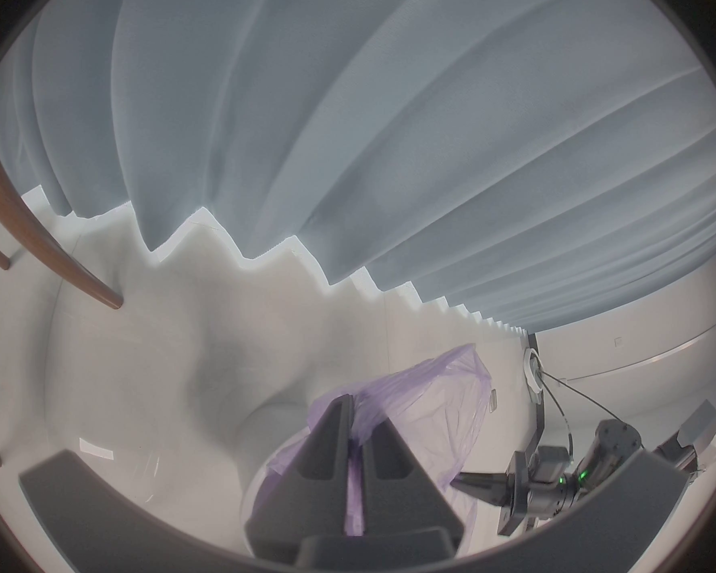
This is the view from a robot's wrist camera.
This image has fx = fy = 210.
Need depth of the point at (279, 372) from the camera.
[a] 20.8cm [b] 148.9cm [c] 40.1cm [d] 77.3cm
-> [c]
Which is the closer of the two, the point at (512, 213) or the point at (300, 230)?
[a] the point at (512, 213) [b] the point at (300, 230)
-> [a]
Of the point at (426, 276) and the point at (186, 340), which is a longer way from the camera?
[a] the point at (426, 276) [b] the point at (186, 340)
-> [a]
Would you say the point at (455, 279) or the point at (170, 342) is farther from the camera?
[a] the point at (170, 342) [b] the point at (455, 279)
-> [b]
